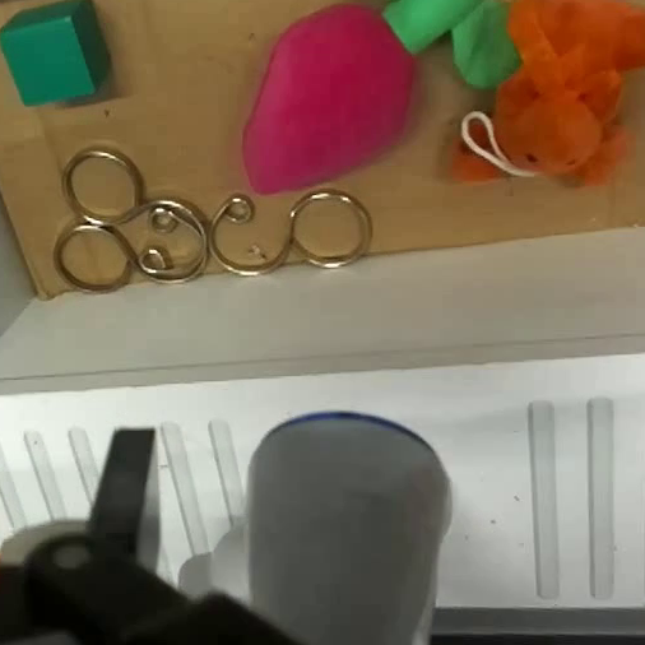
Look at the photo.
> Which way would a fan aimed from the pink toy at (332, 98) at the green block at (55, 51) push the air, right or left as seen by the camera?
(A) right
(B) left
(B) left
> If this image were shown on a transparent display and viewed from its front, is the pink toy at (332, 98) to the right or left of the orange toy at (567, 78)?
(A) right
(B) left
(B) left
> Suppose a hand passes sideways just in front of the lens, blocking the orange toy at (567, 78) later than the green block at (55, 51). From which side, right or left, did it enter?
(A) left
(B) right
(A) left
